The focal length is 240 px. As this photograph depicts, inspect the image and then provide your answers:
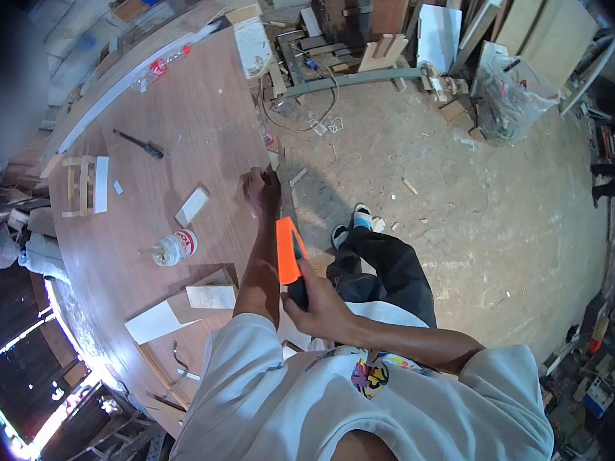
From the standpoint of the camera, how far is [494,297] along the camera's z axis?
54.66 inches

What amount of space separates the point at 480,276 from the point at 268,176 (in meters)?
1.631

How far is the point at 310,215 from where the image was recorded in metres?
1.351

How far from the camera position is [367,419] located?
0.170 m

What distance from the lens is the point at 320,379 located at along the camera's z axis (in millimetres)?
245

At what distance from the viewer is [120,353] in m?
0.756

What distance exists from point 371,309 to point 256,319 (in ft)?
0.909

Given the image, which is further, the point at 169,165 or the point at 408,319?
the point at 169,165

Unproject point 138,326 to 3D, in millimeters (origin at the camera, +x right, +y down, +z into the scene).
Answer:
(-663, 364, 689)

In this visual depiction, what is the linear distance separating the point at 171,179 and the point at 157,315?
453 millimetres

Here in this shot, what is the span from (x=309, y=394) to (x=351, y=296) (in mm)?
312

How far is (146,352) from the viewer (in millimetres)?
721

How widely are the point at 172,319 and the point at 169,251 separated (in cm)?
29.2

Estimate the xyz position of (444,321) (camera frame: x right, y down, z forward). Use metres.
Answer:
(1.022, 0.675, 1.453)

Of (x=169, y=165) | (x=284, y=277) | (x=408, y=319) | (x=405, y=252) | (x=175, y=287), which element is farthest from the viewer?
(x=405, y=252)

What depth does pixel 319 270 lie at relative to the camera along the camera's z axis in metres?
1.383

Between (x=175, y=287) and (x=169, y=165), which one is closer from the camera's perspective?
(x=169, y=165)

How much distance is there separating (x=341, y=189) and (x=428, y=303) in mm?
881

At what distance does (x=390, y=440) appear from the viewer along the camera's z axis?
147 millimetres

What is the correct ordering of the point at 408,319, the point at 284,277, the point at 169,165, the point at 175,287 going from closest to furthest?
the point at 284,277 → the point at 408,319 → the point at 169,165 → the point at 175,287

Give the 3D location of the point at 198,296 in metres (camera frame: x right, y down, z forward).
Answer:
(-0.306, 0.180, 0.592)

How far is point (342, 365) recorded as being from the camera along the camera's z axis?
28.5 centimetres
